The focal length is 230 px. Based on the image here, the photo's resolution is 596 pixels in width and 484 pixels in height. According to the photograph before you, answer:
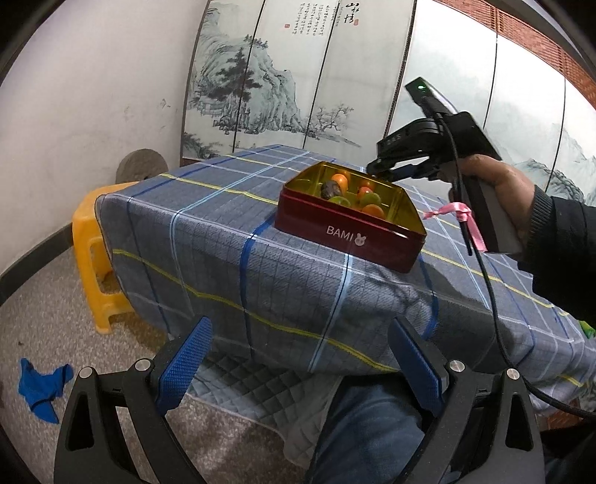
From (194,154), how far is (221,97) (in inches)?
20.71

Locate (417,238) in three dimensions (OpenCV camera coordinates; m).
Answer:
(0.130, -0.015, 0.227)

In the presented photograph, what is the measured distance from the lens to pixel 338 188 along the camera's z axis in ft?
1.251

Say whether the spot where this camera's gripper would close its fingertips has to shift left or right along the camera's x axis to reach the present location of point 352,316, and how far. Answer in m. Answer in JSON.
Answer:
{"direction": "right", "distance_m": 0.056}

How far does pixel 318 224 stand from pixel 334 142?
1.138 metres

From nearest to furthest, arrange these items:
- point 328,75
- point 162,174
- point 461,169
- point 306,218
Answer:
point 461,169, point 306,218, point 162,174, point 328,75

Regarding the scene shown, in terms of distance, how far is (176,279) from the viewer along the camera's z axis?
0.292 metres

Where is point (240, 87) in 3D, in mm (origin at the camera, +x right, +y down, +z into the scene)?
(-395, -1115, 1224)

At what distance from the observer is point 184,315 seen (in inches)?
13.80

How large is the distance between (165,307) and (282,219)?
289mm

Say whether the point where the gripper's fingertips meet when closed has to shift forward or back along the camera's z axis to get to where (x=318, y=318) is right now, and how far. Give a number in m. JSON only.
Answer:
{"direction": "forward", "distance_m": 0.110}

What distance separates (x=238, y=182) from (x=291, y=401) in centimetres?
57.1

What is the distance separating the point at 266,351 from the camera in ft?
1.015

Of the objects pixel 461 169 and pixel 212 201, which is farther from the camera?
pixel 212 201

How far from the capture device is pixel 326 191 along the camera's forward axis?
0.335 meters

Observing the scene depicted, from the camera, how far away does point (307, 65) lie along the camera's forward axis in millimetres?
1059

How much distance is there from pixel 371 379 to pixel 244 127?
158.8cm

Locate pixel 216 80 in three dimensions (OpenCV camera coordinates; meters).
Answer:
(-0.588, -1.228, 1.222)

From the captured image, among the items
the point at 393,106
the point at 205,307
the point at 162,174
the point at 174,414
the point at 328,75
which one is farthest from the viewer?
the point at 328,75

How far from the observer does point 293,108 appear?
1238 millimetres

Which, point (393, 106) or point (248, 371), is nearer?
point (248, 371)

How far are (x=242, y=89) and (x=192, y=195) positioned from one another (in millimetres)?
1391

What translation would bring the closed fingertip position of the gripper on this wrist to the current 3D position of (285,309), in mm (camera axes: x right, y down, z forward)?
(-15, 29, 118)

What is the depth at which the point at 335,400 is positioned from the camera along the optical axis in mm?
282

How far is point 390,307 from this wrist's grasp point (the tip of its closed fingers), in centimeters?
12.5

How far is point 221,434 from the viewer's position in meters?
0.498

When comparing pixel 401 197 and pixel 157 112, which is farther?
pixel 157 112
